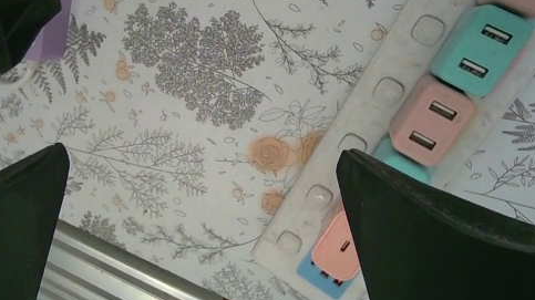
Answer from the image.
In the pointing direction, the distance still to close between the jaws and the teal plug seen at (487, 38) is 0.072 metres.
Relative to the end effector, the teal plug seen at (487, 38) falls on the right.
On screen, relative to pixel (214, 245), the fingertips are higher.
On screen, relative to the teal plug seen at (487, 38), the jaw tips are lower.
